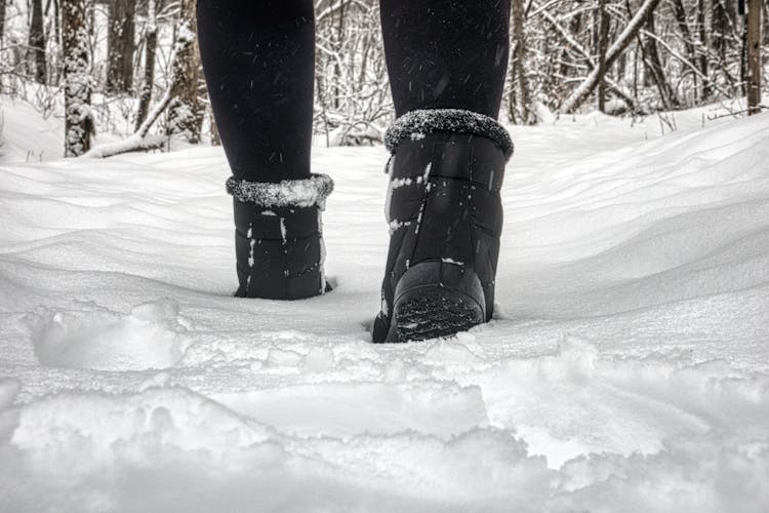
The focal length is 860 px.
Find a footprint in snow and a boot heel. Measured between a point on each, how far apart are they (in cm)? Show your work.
Footprint in snow: at (112, 338), depth ≈ 85.4 cm
Boot heel: at (436, 302), depth ≈ 87.5 cm
Gap in the image plane ≈ 32.6 cm
Depth gap = 87.5 − 85.4 = 2.1 cm
Total distance = √(gap in the image plane² + depth gap²) = √(32.6² + 2.1²) = 32.7 cm
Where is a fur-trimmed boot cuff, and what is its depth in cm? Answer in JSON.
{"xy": [447, 124], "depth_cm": 95.3}
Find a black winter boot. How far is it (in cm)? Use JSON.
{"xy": [442, 224], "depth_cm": 93.6}
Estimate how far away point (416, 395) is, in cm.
69.7
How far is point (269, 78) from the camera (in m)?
1.092
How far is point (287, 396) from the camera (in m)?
0.702
